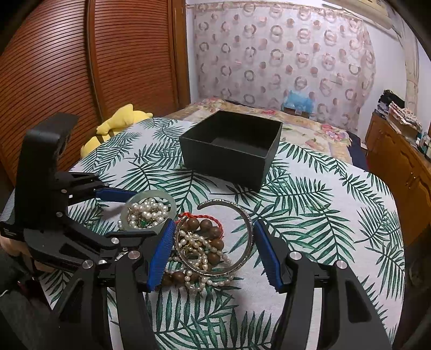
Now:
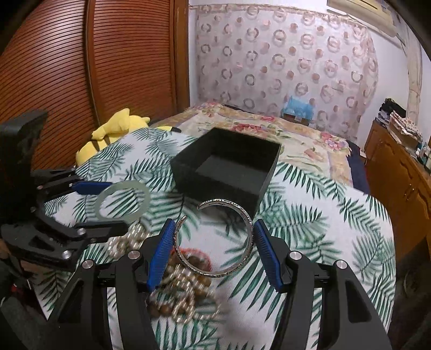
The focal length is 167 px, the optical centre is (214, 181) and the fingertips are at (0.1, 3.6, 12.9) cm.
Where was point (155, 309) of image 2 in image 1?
[167, 277]
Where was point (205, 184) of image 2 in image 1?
[213, 155]
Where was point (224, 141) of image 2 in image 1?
[229, 122]
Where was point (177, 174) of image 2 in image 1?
[186, 149]
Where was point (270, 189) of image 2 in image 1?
[274, 164]
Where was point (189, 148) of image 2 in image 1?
[196, 128]
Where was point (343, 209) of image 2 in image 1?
[345, 182]
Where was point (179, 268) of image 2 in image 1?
[191, 234]
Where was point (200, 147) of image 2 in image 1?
[206, 127]
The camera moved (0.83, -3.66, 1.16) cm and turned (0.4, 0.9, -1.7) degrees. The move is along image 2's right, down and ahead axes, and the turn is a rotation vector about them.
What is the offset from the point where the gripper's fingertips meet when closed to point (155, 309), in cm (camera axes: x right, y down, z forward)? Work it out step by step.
In image 1: (167, 277)
Lens distortion: too large to triangulate
Estimated depth ≈ 12.0 cm
Right of the camera ≈ -5.8 cm
Down from the camera ≈ 12.6 cm
Offset = (right, down, depth) − fingertips = (-5.8, 12.6, 12.0) − (0.1, 3.6, 12.9) = (-5.9, 9.0, -0.9) cm
Would closing now pinch that exact spot? no
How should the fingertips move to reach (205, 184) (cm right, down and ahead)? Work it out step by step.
In image 1: (213, 155)
Lens distortion: small
Without the rotation = (213, 155) rotated by (-0.4, -0.9, 1.7) degrees = (211, 156)
Shift in y = 156 − 184 = -28 px
Pixels from centre = 156 − 181 = -25 px
Depth = (focal length × move down − pixels from centre × move ahead) ÷ shift = (167 × (-3.66) − (-25) × 1.16) ÷ (-28) = (-611.22 − (-29)) ÷ (-28) = -582.22 ÷ (-28) = 20.8 cm
Right of the camera = (x − centre x) × depth ÷ focal length = (205 − 214) × 20.8 ÷ 167 = -1.1 cm
Down from the camera = (y − centre y) × depth ÷ focal length = (184 − 181) × 20.8 ÷ 167 = 0.4 cm
Offset = (right, down, depth) − fingertips = (-1.1, 0.4, 20.8) − (0.1, 3.6, 12.9) = (-1.2, -3.2, 7.9) cm
Would closing now pinch that exact spot? no
